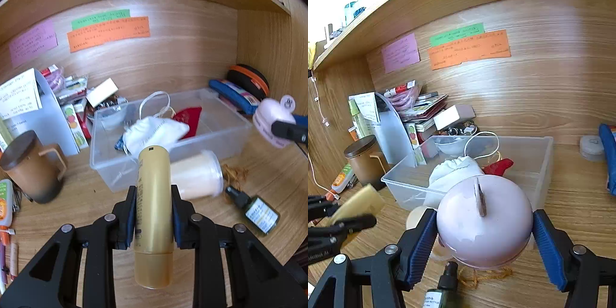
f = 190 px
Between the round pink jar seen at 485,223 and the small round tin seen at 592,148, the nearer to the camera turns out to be the round pink jar.
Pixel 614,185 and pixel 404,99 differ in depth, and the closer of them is pixel 614,185.
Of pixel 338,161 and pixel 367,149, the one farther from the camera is pixel 338,161.
